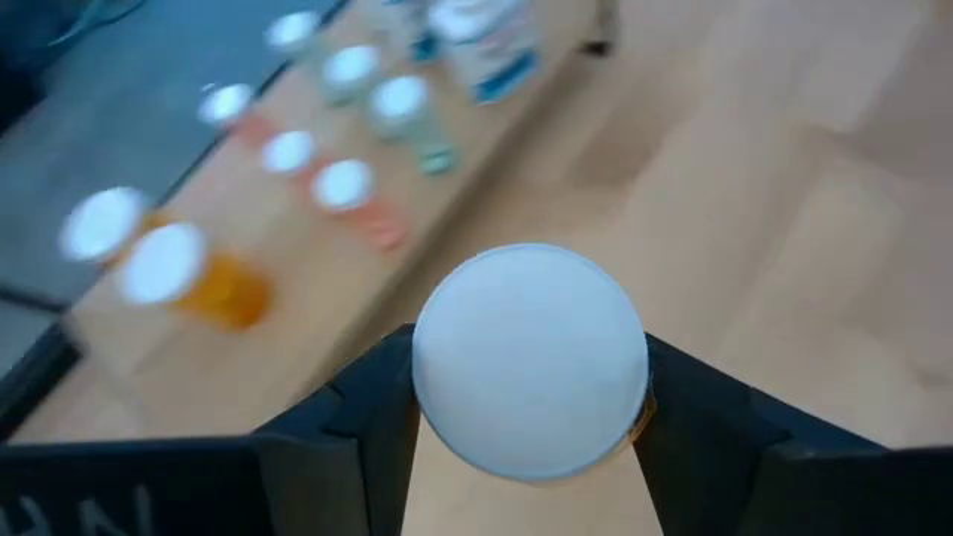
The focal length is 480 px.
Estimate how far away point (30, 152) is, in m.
1.96
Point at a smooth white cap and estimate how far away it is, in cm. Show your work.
Position in the image: (164, 267)
Opposite edges: (128, 301), (198, 230)
Size in the image = √((198 − 128)² + (301 − 230)²) = 100 px
Actual size ≈ 4.9 cm
Depth = focal length × actual size / size in the image = 480 × 4.9 / 100 = 23.5 cm
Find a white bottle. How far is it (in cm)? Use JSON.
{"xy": [484, 29], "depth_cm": 27.5}
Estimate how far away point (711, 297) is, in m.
0.28
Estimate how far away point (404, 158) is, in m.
0.32
